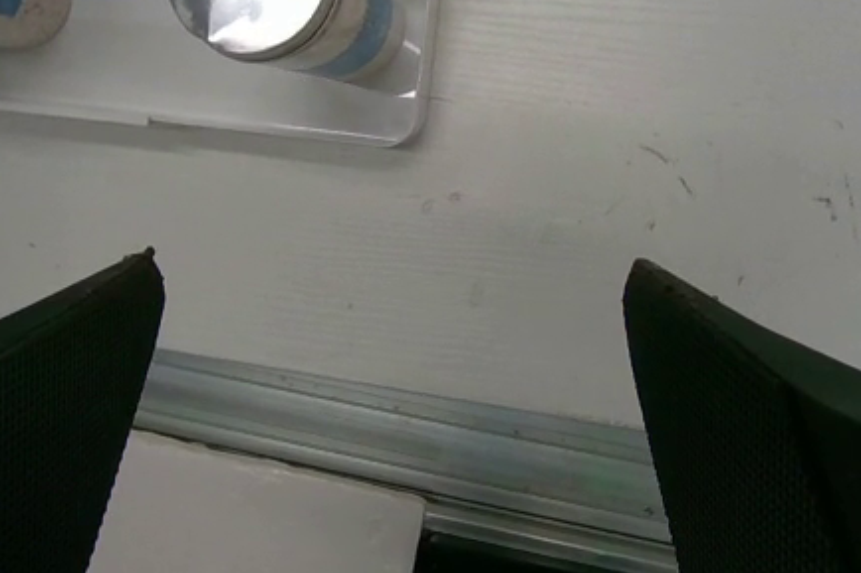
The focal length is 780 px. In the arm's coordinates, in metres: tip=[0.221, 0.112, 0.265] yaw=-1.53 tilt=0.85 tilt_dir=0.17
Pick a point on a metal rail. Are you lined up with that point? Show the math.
Metal rail: at (443, 425)
Spot straight below the gripper: (486, 195)
Gap right in the image ≈ -0.022 m
Gap up in the image ≈ -0.125 m
Image right, in the arm's axes = (cos(yaw), sin(yaw)) = (cos(-1.53), sin(-1.53)) = (0.041, -0.999)
Image up, in the arm's axes = (-sin(yaw), cos(yaw)) = (0.999, 0.041)
Move = gap right × image right + gap up × image up = -0.022 × (0.041, -0.999) + (-0.125) × (0.999, 0.041) = (-0.126, 0.017) m
Target = tip + move = (0.221, 0.112) + (-0.126, 0.017) = (0.095, 0.129) m
Length of the move = √((-0.126)² + 0.017²) = 0.127 m
Lined up (within 0.02 m)? 0.127 ≥ 0.02, so no
